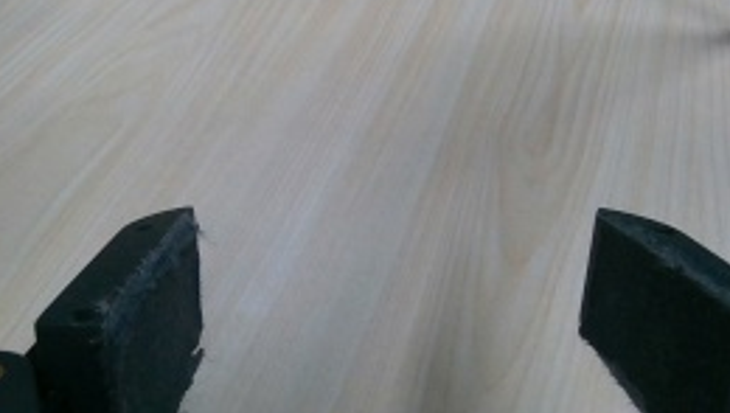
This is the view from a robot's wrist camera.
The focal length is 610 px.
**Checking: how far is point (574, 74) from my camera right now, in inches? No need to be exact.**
The depth is 10 in.

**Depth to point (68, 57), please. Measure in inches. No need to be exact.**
Close to 11 in.

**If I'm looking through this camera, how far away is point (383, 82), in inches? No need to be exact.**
I'd say 10 in.

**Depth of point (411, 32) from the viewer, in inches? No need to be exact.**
Approximately 11 in.

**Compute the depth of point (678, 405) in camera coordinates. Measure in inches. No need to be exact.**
Point (678, 405) sits about 3 in away.

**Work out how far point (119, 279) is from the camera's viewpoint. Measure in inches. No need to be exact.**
Around 3 in.

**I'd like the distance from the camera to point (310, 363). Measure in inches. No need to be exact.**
Looks like 7 in.

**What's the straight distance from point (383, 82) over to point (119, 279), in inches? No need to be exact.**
Around 8 in, point to point.

